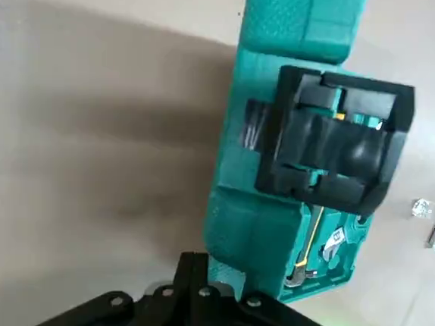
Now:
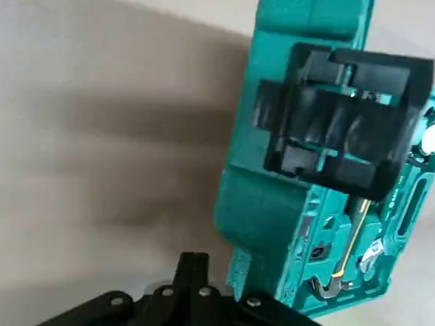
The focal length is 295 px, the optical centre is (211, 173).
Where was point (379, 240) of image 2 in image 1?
[340, 229]
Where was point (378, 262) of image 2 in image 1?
[341, 251]
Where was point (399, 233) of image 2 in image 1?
[360, 222]
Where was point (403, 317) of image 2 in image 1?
[371, 305]
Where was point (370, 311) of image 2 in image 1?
[337, 299]
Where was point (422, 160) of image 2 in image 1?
hidden
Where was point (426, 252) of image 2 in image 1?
[390, 242]
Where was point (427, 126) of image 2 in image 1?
hidden
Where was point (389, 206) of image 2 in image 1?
hidden
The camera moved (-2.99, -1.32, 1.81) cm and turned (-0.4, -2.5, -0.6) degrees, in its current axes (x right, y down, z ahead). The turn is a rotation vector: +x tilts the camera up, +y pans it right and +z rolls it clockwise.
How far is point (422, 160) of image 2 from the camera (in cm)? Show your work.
Match in image 1: hidden, so can't triangulate
Depth ≈ 35.9 cm
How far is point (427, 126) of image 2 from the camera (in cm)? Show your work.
Match in image 1: hidden, so can't triangulate
Depth ≈ 33.4 cm
